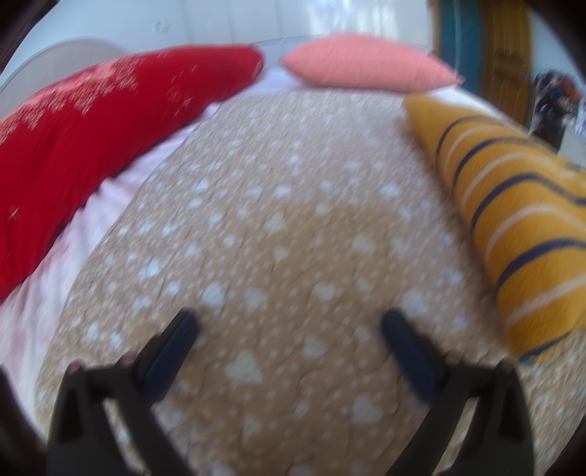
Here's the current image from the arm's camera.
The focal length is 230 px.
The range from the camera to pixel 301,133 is 250 millimetres.
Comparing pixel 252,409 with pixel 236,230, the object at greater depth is pixel 236,230.
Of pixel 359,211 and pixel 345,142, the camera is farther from pixel 345,142.
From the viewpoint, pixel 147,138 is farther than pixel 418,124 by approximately 111 millimetres.
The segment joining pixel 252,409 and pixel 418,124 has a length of 268 millimetres.
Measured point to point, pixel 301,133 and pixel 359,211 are 151 millimetres apart.
